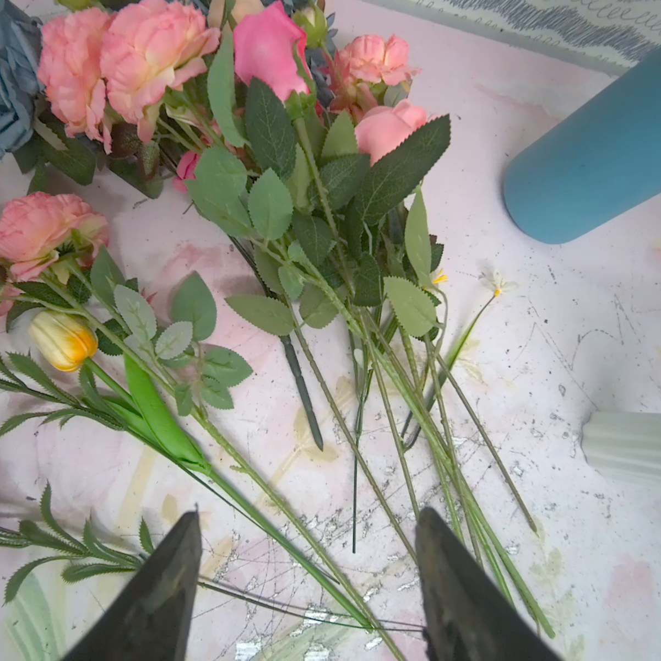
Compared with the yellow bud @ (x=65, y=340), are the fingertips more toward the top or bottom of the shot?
Bottom.

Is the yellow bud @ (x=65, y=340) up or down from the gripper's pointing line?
Down.

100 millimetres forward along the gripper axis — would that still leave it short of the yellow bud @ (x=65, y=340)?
Yes.

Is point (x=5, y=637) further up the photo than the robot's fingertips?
No.

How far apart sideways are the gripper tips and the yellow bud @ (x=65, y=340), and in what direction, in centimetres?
Left: 16.5 centimetres.

